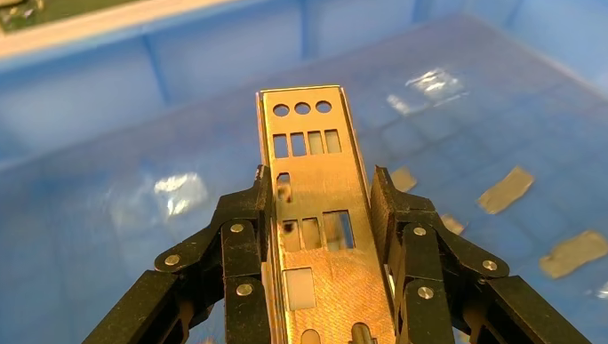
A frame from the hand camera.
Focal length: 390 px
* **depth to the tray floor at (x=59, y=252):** 0.232 meters
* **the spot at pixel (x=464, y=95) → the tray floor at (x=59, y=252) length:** 0.310 meters
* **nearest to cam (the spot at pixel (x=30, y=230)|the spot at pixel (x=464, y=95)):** the spot at pixel (x=30, y=230)
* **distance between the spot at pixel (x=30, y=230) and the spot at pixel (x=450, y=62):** 0.344 meters
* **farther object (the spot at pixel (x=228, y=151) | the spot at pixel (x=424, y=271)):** the spot at pixel (x=228, y=151)
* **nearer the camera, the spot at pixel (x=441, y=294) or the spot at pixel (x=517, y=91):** the spot at pixel (x=441, y=294)
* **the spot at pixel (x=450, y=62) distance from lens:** 0.340 meters
